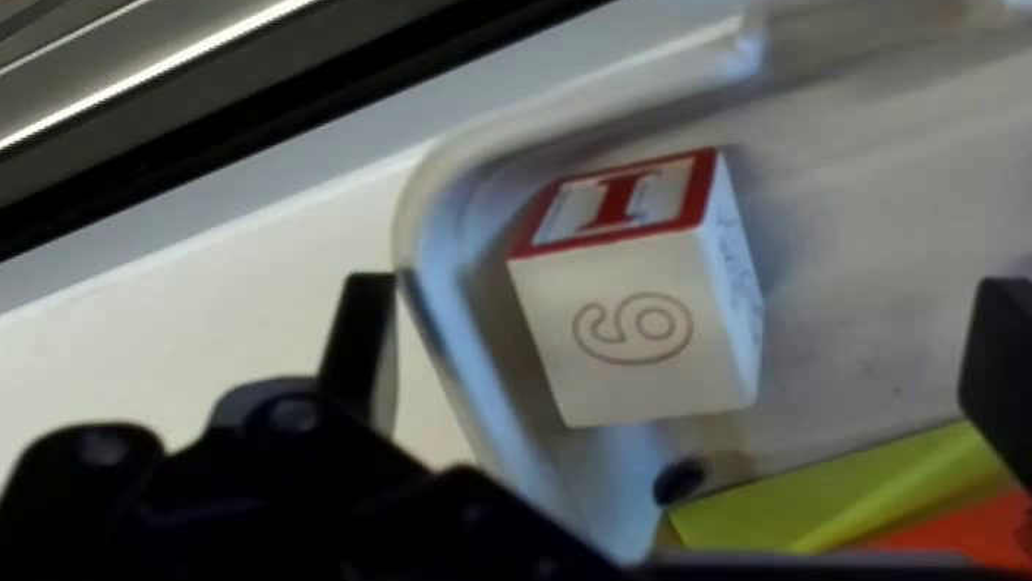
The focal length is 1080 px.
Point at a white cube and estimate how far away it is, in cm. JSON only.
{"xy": [628, 257], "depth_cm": 15.4}
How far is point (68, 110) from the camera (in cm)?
27.0
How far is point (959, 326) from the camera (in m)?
0.182
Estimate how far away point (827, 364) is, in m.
0.190
